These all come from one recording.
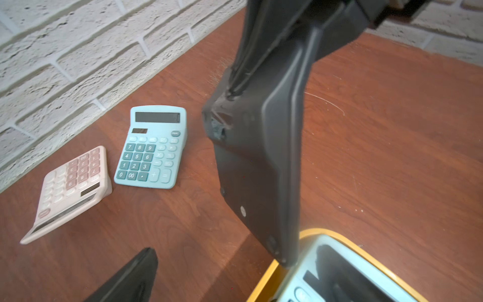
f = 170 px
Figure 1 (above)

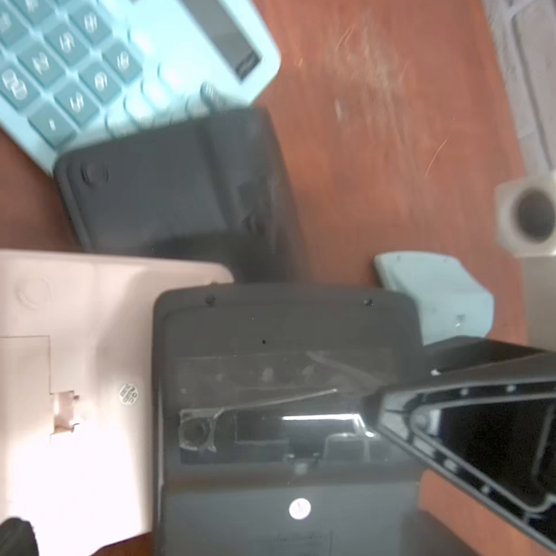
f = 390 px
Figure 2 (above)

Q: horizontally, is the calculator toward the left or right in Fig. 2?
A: left
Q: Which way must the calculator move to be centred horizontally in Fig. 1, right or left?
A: right
